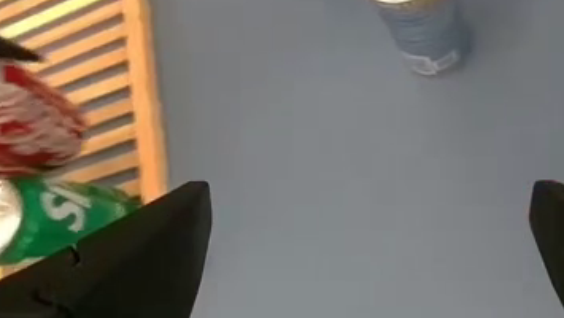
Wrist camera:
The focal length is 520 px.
| measured depth of point (332, 104) (mm) | 418 |
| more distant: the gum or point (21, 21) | Not in this picture |
